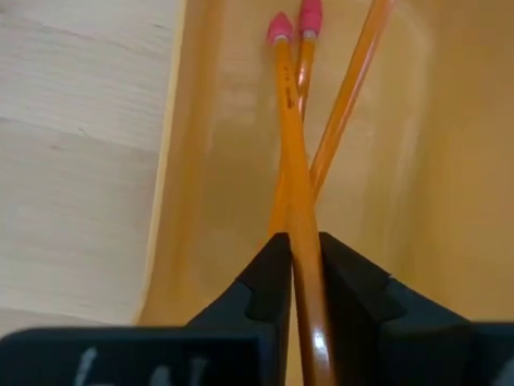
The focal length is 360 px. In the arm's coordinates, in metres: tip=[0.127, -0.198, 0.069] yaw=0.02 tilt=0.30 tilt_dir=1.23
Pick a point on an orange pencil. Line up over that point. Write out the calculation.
Orange pencil: at (314, 325)
Where the gripper would land: (302, 248)
Gap right in the image ≈ -0.003 m
Gap up in the image ≈ -0.010 m
Image right, in the arm's axes = (cos(yaw), sin(yaw)) = (cos(0.02), sin(0.02)) = (1.000, 0.020)
Image up, in the arm's axes = (-sin(yaw), cos(yaw)) = (-0.020, 1.000)
Move = gap right · image right + gap up · image up = -0.003 · (1.000, 0.020) + (-0.010) · (-0.020, 1.000) = (-0.003, -0.010) m
Goal = tip + move = (0.127, -0.198) + (-0.003, -0.010) = (0.124, -0.208) m
Distance to move = √((-0.003)² + (-0.010)²) = 0.010 m
Already lined up (within 0.02 m)? 0.010 < 0.02, so yes
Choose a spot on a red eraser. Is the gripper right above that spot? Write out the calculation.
Red eraser: at (280, 31)
Where the gripper would land: (302, 248)
Gap right in the image ≈ 0.001 m
Gap up in the image ≈ 0.087 m
Image right, in the arm's axes = (cos(yaw), sin(yaw)) = (cos(0.02), sin(0.02)) = (1.000, 0.020)
Image up, in the arm's axes = (-sin(yaw), cos(yaw)) = (-0.020, 1.000)
Move = gap right · image right + gap up · image up = 0.001 · (1.000, 0.020) + 0.087 · (-0.020, 1.000) = (-0.001, 0.087) m
Goal = tip + move = (0.127, -0.198) + (-0.001, 0.087) = (0.126, -0.111) m
Distance to move = √((-0.001)² + 0.087²) = 0.087 m
Lined up (within 0.02 m)? 0.087 ≥ 0.02, so no
